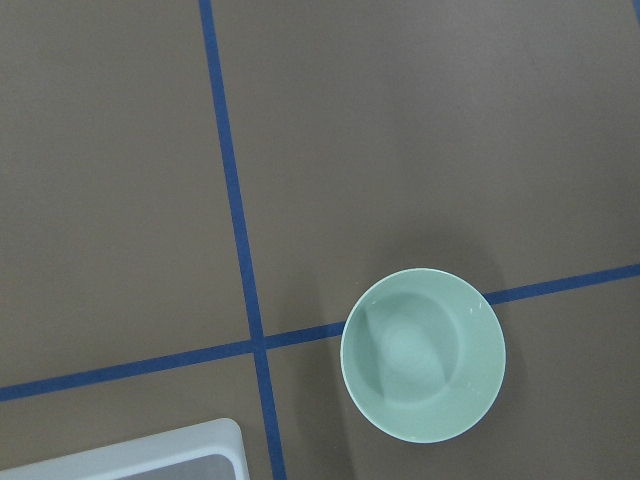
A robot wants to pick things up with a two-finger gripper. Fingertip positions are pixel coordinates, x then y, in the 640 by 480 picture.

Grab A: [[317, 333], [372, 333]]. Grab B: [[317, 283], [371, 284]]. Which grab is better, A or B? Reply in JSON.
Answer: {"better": "A", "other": "finger_hits_object"}

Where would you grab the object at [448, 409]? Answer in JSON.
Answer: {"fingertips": [[427, 305], [441, 262]]}

